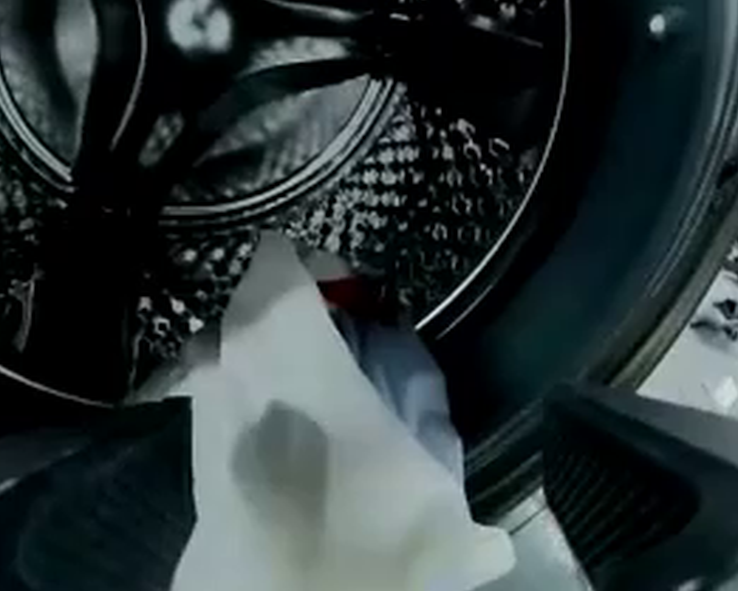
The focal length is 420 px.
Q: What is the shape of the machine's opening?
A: Round
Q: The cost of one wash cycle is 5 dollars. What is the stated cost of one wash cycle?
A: 5 dollars
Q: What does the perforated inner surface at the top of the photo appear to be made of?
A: It appears to be made of shiny metal.
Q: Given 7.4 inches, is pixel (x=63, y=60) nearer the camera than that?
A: No.
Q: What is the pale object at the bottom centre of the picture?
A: A piece of white fabric
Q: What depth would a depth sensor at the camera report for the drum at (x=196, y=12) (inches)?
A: The distance from the camera to the drum at (x=196, y=12) comes out to 13.8 inches.
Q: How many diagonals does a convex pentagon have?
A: A convex pentagon has five diagonals.
